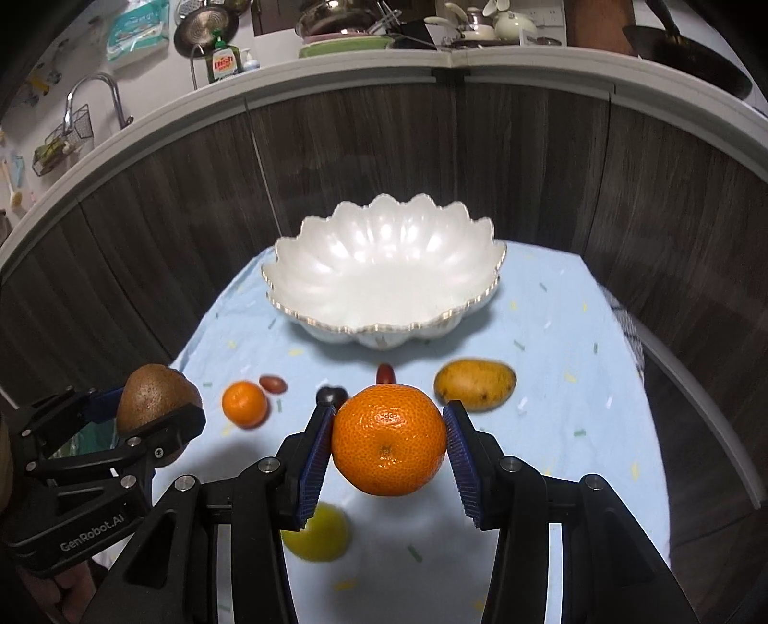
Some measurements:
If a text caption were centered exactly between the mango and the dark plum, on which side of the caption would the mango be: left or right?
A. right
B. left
A
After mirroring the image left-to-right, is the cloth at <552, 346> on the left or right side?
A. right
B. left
B
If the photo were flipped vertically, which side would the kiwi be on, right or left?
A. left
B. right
A
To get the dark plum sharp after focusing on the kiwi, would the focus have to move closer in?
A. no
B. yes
A
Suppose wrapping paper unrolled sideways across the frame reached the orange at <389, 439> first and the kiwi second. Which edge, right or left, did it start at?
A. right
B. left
A
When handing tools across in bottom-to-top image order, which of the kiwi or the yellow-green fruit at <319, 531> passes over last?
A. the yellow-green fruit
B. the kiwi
B
